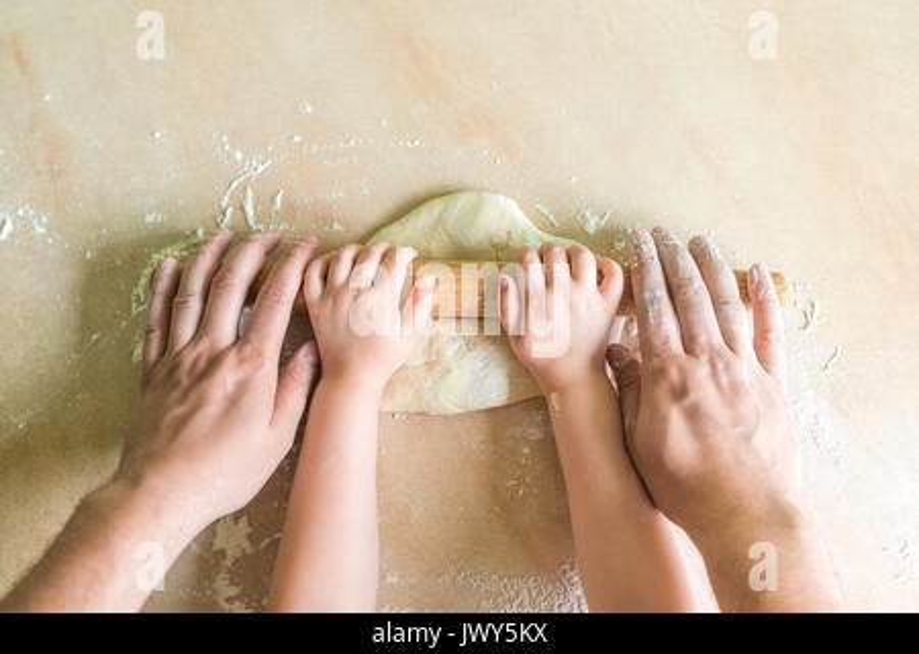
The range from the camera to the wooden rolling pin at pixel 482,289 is 52.0 cm.
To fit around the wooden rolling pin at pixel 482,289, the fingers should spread 3.2 cm.
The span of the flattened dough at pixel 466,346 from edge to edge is 13.7 cm.
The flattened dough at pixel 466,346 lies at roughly 53.4 cm from the camera.
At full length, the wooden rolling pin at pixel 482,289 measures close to 31.8 cm.
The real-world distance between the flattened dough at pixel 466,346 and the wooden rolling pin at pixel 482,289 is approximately 3.9 cm.
